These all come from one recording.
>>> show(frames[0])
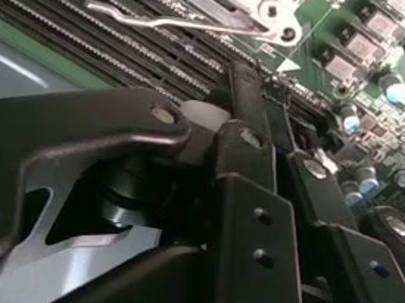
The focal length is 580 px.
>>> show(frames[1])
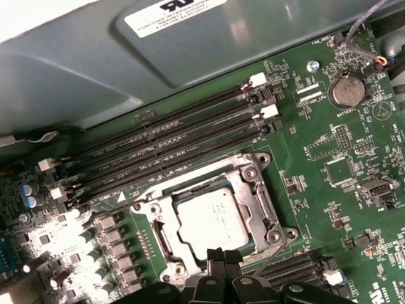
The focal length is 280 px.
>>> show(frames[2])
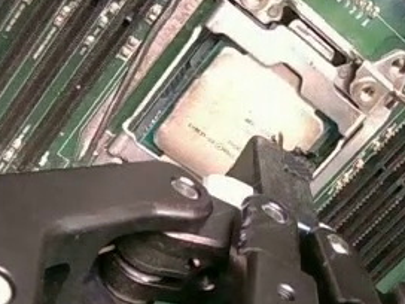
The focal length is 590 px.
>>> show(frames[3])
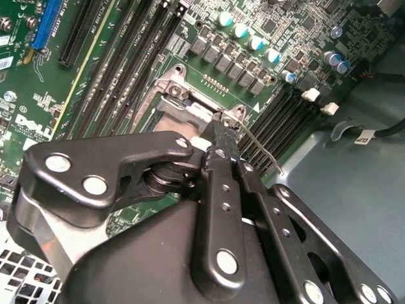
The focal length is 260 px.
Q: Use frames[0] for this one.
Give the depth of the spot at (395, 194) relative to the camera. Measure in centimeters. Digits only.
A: 25.1
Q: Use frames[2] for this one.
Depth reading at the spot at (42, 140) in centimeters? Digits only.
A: 18.9
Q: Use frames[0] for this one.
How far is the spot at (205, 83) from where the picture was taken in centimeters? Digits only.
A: 21.8
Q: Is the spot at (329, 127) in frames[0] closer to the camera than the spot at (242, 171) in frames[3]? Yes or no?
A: no
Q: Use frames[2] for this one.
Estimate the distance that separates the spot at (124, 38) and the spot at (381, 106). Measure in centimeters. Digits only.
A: 8.4
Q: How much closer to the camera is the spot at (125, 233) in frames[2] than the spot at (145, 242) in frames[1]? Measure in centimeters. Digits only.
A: 10.2
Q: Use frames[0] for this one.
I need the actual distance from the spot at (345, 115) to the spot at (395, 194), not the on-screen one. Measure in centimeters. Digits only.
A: 5.2
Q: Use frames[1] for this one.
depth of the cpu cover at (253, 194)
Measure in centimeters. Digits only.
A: 18.9
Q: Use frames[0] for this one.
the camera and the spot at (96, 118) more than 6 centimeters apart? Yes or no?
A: yes
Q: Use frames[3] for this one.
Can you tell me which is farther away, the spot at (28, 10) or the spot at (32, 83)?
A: spot at (32, 83)
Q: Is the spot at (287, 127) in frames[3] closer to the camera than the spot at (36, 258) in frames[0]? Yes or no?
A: no
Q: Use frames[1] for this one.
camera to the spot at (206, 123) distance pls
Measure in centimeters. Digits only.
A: 19.0
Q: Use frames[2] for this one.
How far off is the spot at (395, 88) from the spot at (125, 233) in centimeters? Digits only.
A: 11.9
